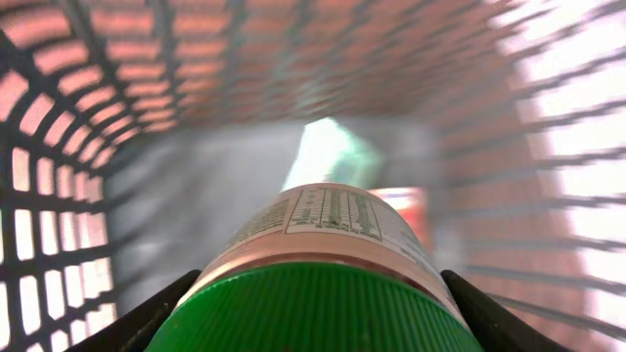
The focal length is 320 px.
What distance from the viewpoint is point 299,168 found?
341 mm

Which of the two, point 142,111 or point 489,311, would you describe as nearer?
point 489,311

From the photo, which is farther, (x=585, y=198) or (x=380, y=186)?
(x=380, y=186)

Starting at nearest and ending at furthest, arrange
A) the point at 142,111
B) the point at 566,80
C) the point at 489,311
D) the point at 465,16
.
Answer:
the point at 489,311
the point at 465,16
the point at 142,111
the point at 566,80

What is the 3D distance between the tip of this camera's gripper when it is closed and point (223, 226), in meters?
0.227

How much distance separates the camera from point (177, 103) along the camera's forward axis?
0.801 ft

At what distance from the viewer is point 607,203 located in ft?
0.831

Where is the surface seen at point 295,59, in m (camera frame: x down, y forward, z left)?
(-0.082, 0.222, 0.014)

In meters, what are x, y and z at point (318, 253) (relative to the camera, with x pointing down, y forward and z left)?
(0.016, 0.065, -0.001)

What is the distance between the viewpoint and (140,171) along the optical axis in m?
0.287

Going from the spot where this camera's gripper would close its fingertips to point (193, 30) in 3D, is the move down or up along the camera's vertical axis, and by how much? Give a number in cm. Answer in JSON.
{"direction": "up", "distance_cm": 11.2}

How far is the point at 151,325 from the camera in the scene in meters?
0.067

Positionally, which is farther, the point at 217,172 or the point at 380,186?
the point at 380,186

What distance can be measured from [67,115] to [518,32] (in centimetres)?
33.8

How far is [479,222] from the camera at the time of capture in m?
0.353

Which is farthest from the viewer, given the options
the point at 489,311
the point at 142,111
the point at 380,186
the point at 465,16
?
the point at 380,186

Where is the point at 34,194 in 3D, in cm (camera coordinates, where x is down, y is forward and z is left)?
(1.0, 17.5, 15.7)

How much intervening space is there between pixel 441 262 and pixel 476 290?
1.084ft

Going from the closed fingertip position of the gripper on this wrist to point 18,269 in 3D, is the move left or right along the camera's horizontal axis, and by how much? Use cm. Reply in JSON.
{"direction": "left", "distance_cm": 14.7}

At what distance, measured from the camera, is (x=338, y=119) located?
364mm

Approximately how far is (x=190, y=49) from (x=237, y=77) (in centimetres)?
4.6

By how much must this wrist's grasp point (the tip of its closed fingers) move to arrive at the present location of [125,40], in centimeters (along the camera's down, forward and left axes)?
(-10.5, 7.1, 9.9)

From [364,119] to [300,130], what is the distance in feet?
0.270

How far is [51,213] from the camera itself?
0.189 meters

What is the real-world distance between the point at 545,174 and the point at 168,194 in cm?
34.8

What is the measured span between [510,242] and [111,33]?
14.67 inches

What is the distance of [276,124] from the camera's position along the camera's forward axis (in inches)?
13.03
